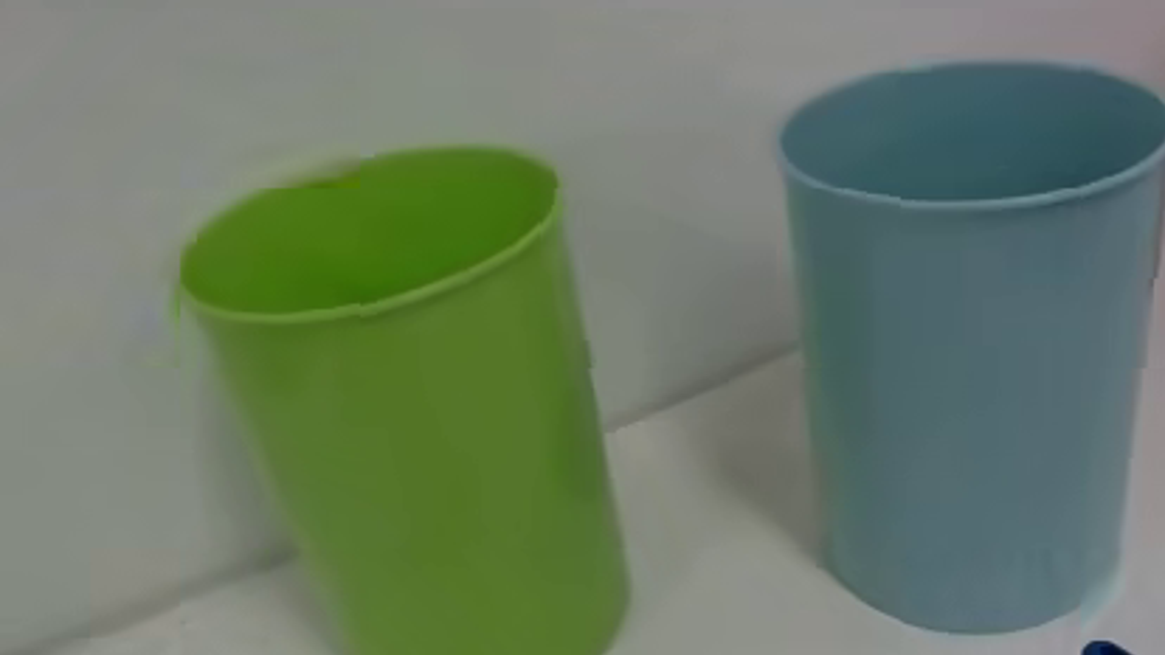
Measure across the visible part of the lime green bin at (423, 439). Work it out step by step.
Physical size ≈ 14.5 cm
Opposite edges: (263, 467), (595, 406)
Apparent size = √((595 - 263)² + (467 - 406)²) = 338 px
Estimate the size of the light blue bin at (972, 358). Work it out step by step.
Physical size ≈ 26.9 cm
Opposite edges: (977, 63), (977, 633)
Apparent size = 633 - 63 = 570 px
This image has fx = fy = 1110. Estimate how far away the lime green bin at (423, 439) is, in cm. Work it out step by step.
Depth = focal length · physical size / apparent size = 1110 · 14.5 / 338 = 47.6 cm
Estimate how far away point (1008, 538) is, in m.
0.487
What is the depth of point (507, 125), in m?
0.591
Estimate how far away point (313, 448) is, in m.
0.441
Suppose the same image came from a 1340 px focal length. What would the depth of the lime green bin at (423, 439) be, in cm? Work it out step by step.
Depth = focal length · physical size / apparent size = 1340 · 14.5 / 338 = 57.5 cm
